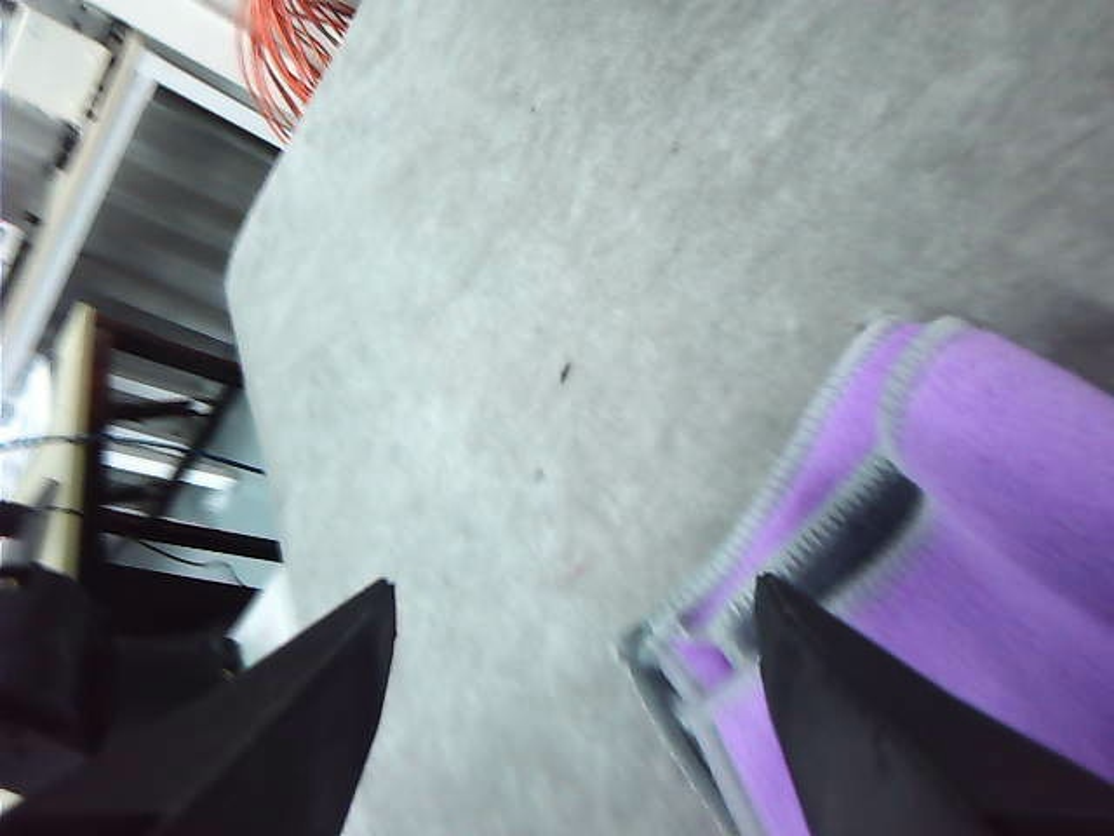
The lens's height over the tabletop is 16.9 centimeters.
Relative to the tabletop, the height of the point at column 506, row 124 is 0.0 centimeters.
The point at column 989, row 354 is 2.7 centimeters above the tabletop.
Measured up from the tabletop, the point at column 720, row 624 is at 1.6 centimeters.
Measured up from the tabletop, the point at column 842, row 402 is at 1.9 centimeters.
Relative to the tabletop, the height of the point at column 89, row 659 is 7.1 centimeters.
